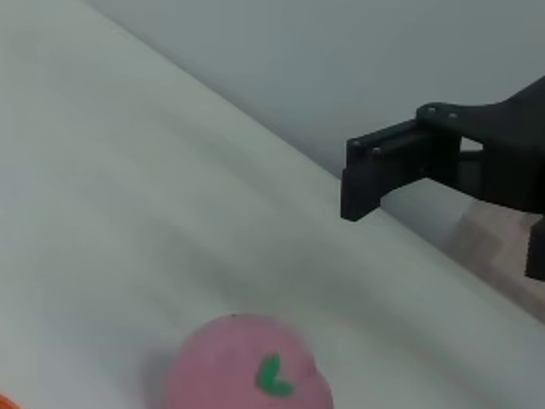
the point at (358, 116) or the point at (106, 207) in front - the point at (106, 207)
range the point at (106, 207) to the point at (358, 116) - 33 cm
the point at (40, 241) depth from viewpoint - 50 cm
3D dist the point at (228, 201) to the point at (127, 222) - 12 cm
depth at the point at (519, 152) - 43 cm
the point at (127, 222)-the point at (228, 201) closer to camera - the point at (127, 222)
